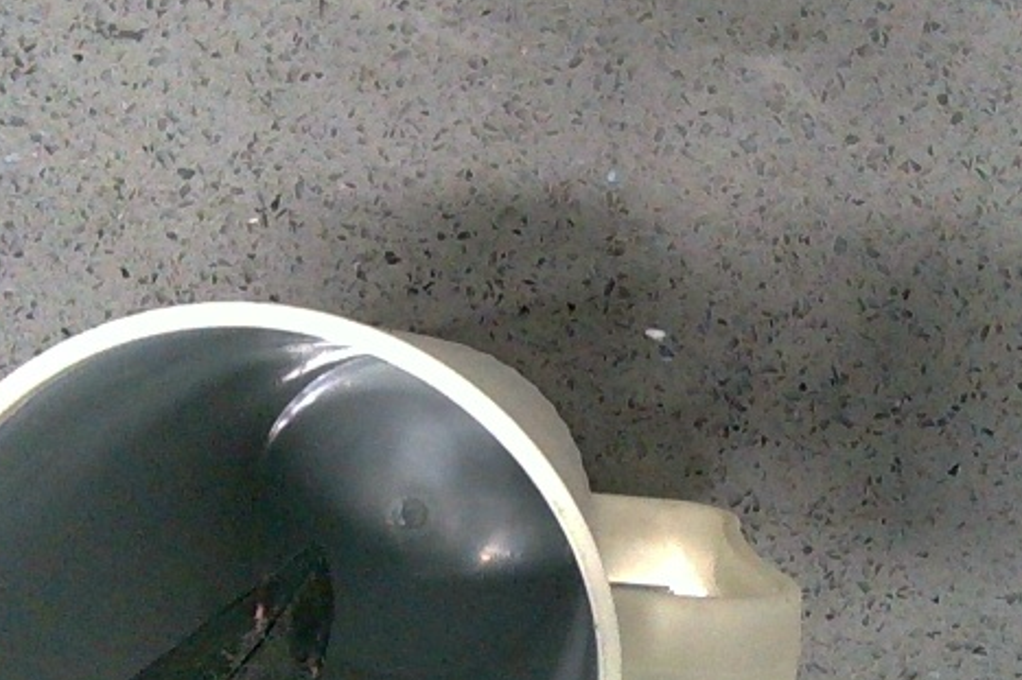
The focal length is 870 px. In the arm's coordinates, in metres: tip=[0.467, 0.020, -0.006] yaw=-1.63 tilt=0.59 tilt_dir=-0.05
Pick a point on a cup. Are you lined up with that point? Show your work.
Cup: pixel (530, 617)
Spot straight below the gripper: (658, 540)
Error right in the image ≈ -0.023 m
Error up in the image ≈ -0.024 m
Image right, in the arm's axes = (cos(yaw), sin(yaw)) = (cos(-1.63), sin(-1.63)) = (-0.059, -0.998)
Image up, in the arm's axes = (-sin(yaw), cos(yaw)) = (0.998, -0.059)
Move = error right × image right + error up × image up = -0.023 × (-0.059, -0.998) + (-0.024) × (0.998, -0.059) = (-0.023, 0.024) m
Target = tip + move = (0.467, 0.020) + (-0.023, 0.024) = (0.444, 0.044) m
Length of the move = √((-0.023)² + 0.024²) = 0.033 m
Lined up (within 0.02 m)? 0.033 ≥ 0.02, so no
